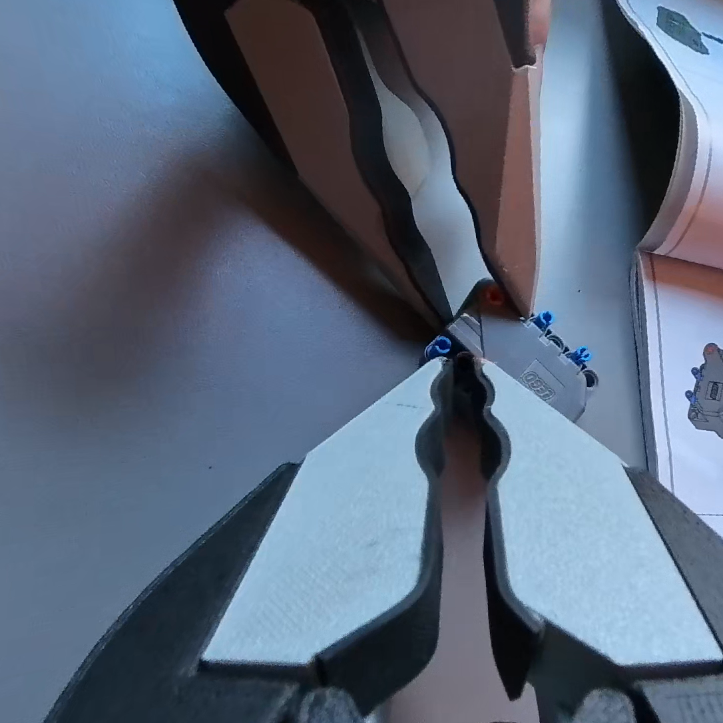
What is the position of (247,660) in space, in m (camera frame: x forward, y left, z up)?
(0.065, 0.013, -0.036)

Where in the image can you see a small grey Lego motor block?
(541, 367)

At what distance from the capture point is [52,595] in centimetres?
14.1

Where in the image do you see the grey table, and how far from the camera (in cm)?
(32, 261), 17.1 cm

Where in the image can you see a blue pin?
(437, 347)

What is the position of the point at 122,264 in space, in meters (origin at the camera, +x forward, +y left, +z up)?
(0.174, 0.064, 0.025)

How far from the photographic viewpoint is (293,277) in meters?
0.180

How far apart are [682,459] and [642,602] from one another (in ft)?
0.437

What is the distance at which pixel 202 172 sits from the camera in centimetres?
18.9

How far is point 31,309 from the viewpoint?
0.545 ft

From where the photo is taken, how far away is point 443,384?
4.87 inches

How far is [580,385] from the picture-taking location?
0.152 metres

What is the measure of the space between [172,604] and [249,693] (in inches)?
0.73

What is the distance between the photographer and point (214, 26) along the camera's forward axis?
0.161 metres

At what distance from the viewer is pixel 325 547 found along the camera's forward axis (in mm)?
79
